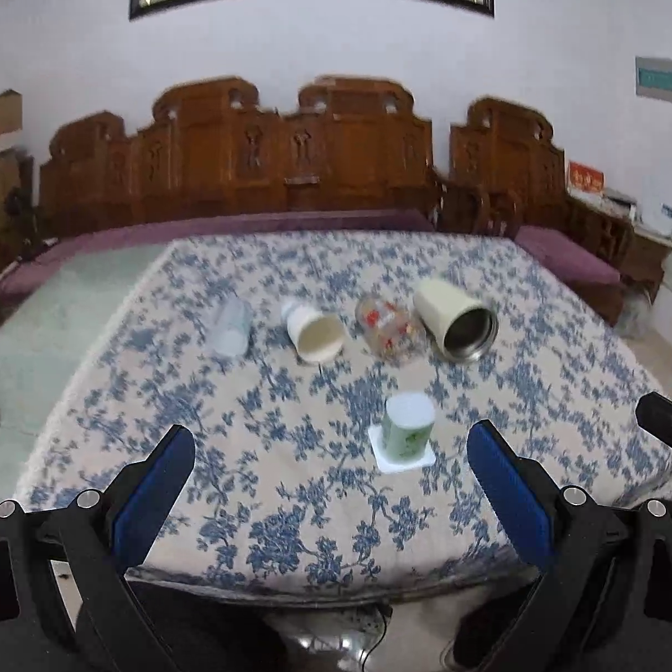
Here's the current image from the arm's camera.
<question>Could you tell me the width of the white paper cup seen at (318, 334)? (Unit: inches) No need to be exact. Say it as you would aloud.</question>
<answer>three inches</answer>
